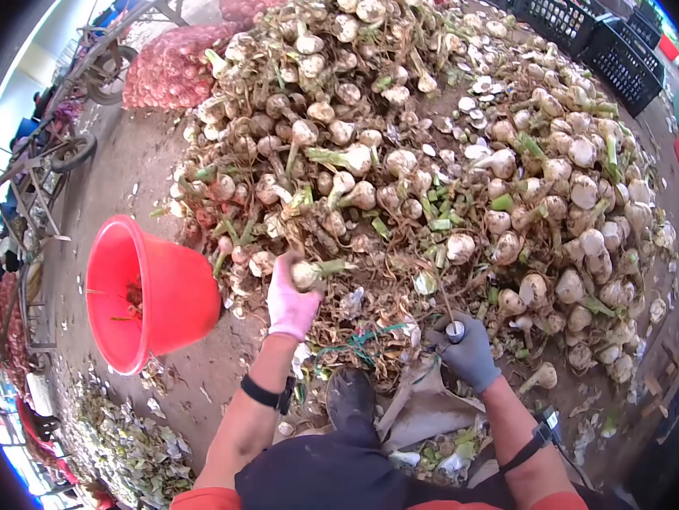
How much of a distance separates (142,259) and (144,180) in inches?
25.34

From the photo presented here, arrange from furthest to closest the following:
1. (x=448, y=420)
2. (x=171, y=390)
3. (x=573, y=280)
(x=171, y=390) → (x=448, y=420) → (x=573, y=280)

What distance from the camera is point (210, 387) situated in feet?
1.844

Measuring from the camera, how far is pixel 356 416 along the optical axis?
0.405 meters

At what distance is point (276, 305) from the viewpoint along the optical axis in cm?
36.5

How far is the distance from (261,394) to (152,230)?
677 millimetres

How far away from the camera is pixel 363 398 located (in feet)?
1.450

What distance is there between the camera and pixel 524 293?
1.189 feet

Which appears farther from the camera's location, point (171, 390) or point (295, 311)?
point (171, 390)

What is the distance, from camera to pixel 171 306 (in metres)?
0.379

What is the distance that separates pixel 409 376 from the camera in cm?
42.9

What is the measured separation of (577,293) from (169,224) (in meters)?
0.989

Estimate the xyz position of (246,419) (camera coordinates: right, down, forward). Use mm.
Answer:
(-126, 218, 280)

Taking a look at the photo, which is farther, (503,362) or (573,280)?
(503,362)

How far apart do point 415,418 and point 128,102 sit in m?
1.603

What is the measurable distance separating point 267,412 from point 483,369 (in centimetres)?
29.5

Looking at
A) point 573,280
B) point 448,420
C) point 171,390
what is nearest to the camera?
point 573,280

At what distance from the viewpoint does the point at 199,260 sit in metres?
0.532

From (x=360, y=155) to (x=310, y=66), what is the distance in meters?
0.207

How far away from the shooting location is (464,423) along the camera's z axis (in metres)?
0.389

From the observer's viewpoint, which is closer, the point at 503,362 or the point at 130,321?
the point at 503,362

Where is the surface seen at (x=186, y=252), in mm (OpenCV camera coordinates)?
(-331, -4, 492)

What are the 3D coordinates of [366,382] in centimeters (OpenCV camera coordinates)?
(5.1, 24.6, 46.0)
